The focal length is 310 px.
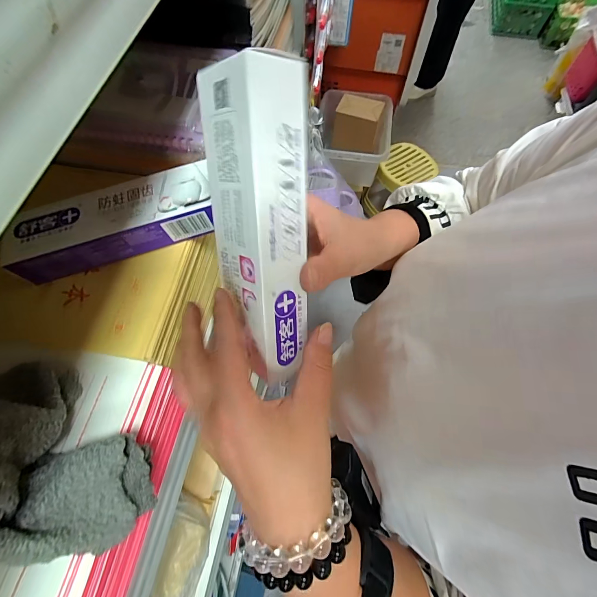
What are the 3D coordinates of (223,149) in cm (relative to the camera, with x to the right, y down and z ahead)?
(-4.1, -8.3, 17.1)

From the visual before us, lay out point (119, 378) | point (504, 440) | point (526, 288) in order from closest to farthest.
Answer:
point (504, 440) < point (526, 288) < point (119, 378)

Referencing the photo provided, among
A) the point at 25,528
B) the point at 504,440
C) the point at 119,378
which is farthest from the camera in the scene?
the point at 119,378

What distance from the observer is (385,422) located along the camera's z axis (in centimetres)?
21.0

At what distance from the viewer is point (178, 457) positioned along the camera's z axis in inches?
12.89

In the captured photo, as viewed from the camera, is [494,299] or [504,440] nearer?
[504,440]

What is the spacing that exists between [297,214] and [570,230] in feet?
0.479

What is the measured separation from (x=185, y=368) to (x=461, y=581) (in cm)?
18.4

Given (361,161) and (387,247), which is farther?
(361,161)

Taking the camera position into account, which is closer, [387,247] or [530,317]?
[530,317]

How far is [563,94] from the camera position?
1.763 meters

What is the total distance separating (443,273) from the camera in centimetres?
21.4

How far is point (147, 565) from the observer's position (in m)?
0.294

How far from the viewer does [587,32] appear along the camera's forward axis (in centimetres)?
169.5

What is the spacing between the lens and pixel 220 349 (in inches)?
6.90

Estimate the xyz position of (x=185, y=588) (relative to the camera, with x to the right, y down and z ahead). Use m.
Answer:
(-0.167, 0.427, 0.472)

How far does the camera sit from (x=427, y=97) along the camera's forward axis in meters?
1.993

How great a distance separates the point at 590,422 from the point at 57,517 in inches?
11.54

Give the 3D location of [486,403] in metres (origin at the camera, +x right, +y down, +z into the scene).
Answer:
(0.097, 0.054, 0.161)

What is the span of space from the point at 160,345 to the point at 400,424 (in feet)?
0.649

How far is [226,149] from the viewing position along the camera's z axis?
17.0 centimetres

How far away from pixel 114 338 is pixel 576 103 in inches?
99.03

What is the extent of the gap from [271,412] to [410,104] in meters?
2.339
